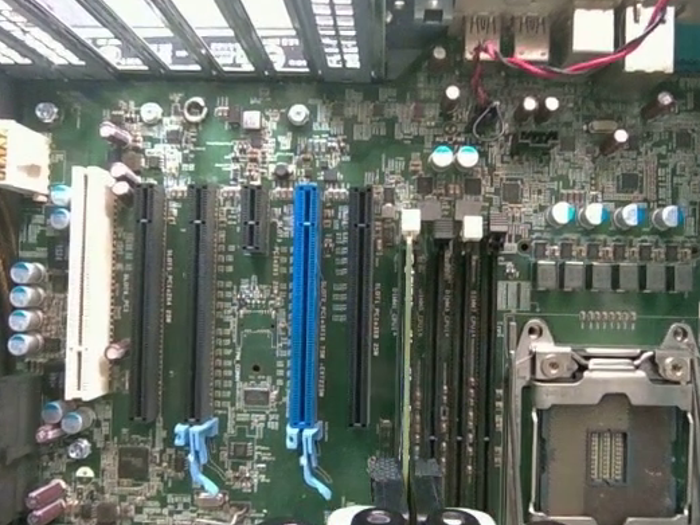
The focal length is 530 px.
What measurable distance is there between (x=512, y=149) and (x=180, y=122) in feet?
0.43

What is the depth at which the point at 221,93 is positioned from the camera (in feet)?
0.70

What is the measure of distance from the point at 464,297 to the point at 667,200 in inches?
3.47

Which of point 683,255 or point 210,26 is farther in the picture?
point 683,255

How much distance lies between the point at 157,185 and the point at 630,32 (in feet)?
0.58

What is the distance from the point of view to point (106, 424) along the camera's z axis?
20.9 centimetres

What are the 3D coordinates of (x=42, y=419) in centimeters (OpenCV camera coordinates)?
(-11.7, 6.0, 20.4)

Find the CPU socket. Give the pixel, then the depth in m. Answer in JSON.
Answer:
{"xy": [606, 447], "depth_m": 0.193}

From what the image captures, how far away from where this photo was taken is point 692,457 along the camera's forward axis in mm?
191

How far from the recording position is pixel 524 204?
0.20 metres

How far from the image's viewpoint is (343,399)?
203 millimetres

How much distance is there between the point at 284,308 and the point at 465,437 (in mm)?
85

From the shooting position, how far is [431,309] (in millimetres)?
201

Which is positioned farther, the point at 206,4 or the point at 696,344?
the point at 696,344

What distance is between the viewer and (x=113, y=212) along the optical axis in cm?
20.9

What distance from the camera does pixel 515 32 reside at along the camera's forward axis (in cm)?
19.0

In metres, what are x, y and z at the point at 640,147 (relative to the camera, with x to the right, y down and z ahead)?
(0.113, -0.045, 0.201)

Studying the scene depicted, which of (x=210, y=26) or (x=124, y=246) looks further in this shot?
(x=124, y=246)

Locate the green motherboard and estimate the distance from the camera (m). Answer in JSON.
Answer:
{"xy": [272, 125], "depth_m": 0.211}
